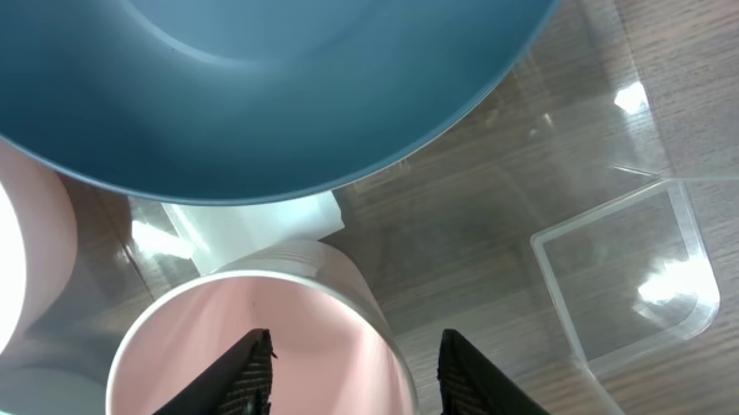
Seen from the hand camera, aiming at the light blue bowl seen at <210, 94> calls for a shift up.
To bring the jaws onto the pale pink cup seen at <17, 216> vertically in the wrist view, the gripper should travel 0.009 meters up.
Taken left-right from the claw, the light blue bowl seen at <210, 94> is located 0.054 meters left.
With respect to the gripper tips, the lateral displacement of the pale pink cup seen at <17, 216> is 0.116 meters left.
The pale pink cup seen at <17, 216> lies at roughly 0.136 meters from the camera.
